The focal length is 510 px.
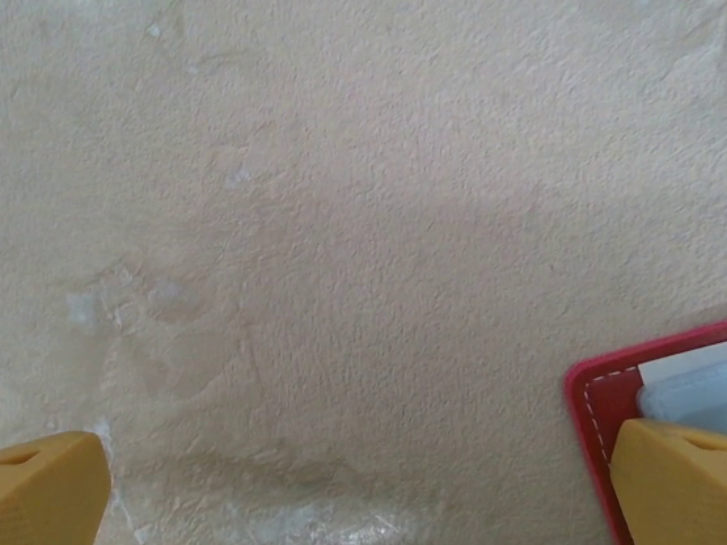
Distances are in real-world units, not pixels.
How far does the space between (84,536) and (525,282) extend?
0.091m

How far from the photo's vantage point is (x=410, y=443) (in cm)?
10.2

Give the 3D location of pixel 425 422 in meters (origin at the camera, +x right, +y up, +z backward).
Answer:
(0.012, -0.030, -0.102)

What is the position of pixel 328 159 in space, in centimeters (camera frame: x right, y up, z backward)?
(-0.7, 2.3, -10.1)

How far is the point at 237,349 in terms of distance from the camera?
4.13 inches

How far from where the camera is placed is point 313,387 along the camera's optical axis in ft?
0.340

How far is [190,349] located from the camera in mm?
106

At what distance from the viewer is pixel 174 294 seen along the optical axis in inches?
4.17

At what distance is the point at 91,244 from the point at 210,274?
28 millimetres

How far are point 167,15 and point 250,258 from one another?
54mm

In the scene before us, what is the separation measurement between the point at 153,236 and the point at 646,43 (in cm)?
10.3

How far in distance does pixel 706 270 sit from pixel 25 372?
0.141 metres

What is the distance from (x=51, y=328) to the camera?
10.9cm

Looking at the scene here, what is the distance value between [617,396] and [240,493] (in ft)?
0.253

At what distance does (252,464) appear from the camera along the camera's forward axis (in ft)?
0.347

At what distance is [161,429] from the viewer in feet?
0.353

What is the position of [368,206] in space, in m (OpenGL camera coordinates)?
(0.001, 0.013, -0.101)

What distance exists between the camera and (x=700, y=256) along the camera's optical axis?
0.095 m
